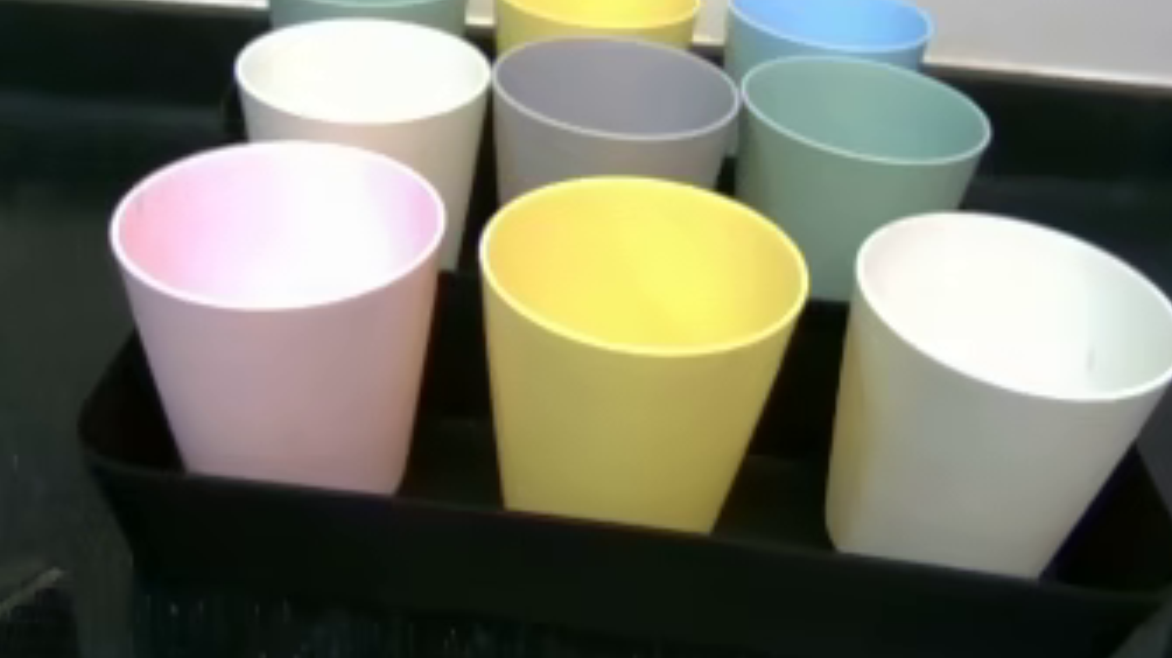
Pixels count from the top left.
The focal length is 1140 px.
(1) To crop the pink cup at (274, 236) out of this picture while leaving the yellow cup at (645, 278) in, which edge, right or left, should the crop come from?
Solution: left
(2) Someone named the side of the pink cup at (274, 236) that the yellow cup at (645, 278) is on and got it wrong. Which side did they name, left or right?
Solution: left
